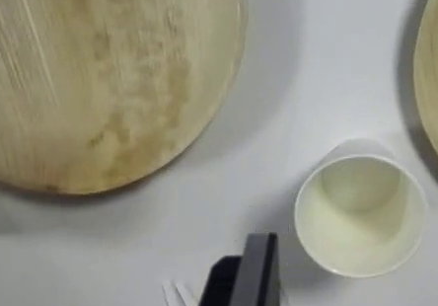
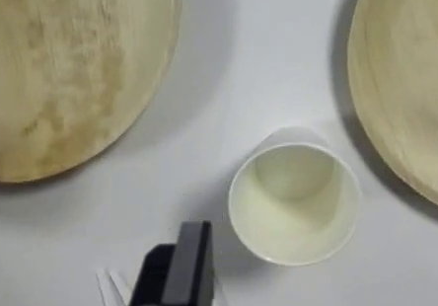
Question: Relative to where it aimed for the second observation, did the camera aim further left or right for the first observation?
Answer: Left.

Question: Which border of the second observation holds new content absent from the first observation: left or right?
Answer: Right.

